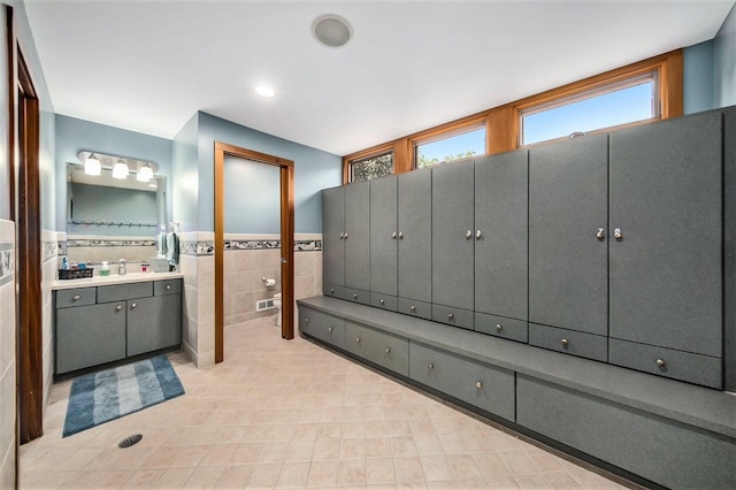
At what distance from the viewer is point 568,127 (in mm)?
2188

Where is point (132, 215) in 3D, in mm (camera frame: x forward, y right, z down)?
(3213, -2739, -342)

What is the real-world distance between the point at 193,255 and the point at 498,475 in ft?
9.59

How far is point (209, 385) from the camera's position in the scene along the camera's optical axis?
93.0 inches

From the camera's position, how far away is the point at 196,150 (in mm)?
2666

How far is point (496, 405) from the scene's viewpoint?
71.9 inches

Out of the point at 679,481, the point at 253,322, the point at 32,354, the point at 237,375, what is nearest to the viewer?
the point at 679,481

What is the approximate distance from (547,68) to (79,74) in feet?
11.2

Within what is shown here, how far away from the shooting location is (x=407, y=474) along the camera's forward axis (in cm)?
148

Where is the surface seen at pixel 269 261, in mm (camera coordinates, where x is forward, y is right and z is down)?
(4441, -1583, 269)

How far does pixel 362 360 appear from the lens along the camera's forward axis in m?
2.78

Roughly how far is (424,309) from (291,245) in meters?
1.78

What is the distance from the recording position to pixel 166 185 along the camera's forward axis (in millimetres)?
3346

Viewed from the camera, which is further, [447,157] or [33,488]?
[447,157]

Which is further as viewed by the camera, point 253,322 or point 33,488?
point 253,322

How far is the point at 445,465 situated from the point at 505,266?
136 cm

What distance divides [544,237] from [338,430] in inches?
75.4

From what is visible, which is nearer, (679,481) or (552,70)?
(679,481)

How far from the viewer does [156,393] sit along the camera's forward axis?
2227 mm

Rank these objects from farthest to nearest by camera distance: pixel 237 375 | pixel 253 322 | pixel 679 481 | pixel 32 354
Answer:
pixel 253 322, pixel 237 375, pixel 32 354, pixel 679 481

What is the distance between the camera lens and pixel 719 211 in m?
1.38

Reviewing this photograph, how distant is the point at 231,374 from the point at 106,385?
968 mm

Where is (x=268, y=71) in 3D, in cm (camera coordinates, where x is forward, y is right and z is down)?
(201, -72, -126)
